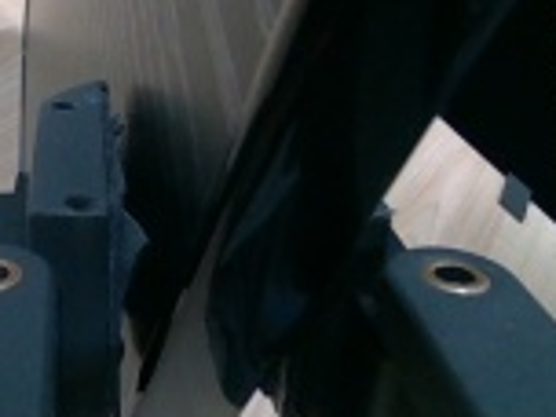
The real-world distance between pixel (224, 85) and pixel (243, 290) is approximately 2.0 cm.
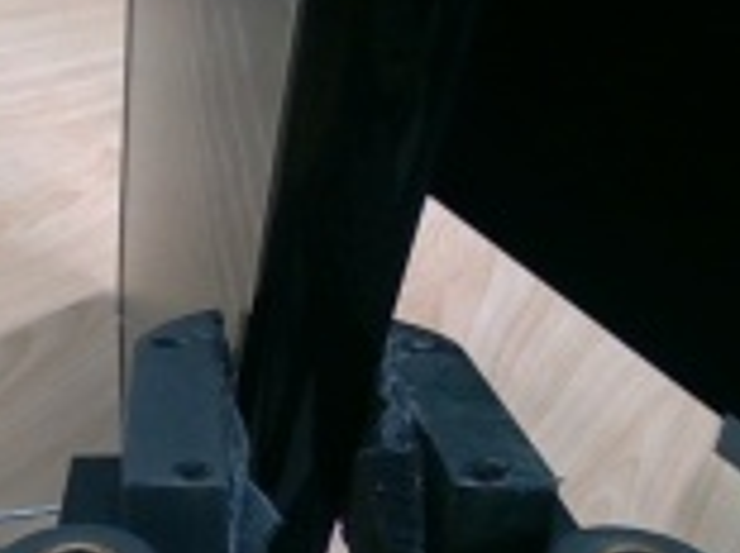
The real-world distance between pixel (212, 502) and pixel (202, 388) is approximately 1.8 cm.
